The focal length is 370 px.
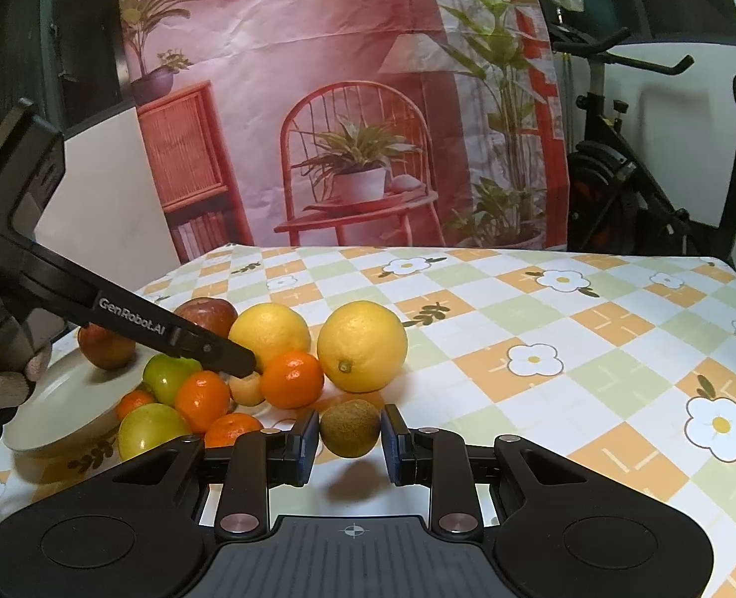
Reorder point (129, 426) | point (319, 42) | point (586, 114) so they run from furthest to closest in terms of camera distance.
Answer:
point (586, 114)
point (319, 42)
point (129, 426)

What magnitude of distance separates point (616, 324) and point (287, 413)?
26.0 centimetres

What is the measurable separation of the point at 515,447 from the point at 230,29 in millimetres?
1048

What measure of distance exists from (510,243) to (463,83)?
1.735 feet

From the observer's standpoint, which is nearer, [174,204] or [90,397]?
[90,397]

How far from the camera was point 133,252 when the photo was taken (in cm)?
113.3

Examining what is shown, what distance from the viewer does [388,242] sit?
1.06 meters

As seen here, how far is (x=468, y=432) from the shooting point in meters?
0.19

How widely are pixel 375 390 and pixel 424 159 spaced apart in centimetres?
90.7

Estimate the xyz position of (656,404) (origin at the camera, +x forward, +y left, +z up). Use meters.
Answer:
(0.167, -0.175, -0.059)

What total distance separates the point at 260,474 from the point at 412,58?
1.07 metres

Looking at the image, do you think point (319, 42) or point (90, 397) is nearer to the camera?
point (90, 397)

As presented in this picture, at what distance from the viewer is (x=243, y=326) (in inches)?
10.06

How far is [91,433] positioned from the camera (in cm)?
19.7

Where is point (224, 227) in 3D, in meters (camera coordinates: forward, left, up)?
(0.915, 0.374, 0.191)

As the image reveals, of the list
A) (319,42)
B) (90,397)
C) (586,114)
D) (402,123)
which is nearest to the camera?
(90,397)

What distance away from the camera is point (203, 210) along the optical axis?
34.75 inches

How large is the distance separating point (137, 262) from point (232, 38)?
2.733 ft

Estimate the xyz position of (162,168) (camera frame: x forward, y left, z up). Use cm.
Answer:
(81.0, 52.2, 34.7)

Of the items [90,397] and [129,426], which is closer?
[129,426]

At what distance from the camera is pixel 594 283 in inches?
12.64

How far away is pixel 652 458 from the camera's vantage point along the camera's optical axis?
136mm

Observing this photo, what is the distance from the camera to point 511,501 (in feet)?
0.22
